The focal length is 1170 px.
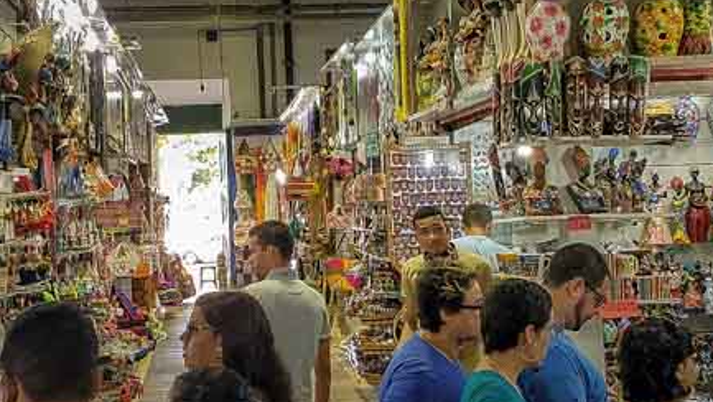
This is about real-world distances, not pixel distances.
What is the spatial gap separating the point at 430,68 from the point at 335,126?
5.28m

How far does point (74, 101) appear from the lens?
7.12 m

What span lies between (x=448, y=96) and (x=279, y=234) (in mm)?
2968

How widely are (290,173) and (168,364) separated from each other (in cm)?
524

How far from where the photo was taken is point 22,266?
589 centimetres

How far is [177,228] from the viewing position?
70.0 feet

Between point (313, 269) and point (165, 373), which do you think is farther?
point (313, 269)

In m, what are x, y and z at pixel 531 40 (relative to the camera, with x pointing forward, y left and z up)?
(5.37, -0.80, 0.74)

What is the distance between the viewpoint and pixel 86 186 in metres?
7.85

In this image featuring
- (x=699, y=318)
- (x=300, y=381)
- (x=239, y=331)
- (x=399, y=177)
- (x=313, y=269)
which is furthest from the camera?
(x=313, y=269)

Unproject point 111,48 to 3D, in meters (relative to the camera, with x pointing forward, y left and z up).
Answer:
(9.92, 2.09, 1.30)

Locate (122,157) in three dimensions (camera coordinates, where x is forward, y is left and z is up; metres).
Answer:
(10.59, 2.11, 0.40)

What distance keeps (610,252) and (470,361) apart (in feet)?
5.70

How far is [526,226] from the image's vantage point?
5622 millimetres

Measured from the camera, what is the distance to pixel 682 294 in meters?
6.02

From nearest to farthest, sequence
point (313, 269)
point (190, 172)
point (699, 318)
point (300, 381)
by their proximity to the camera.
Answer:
point (300, 381) → point (699, 318) → point (313, 269) → point (190, 172)

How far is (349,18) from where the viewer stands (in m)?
18.2

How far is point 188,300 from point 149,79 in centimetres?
394

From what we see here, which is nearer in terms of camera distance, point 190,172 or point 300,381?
point 300,381

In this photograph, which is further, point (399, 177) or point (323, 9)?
point (323, 9)

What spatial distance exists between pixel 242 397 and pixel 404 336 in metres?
4.98

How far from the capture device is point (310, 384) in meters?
4.87

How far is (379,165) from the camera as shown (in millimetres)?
10882
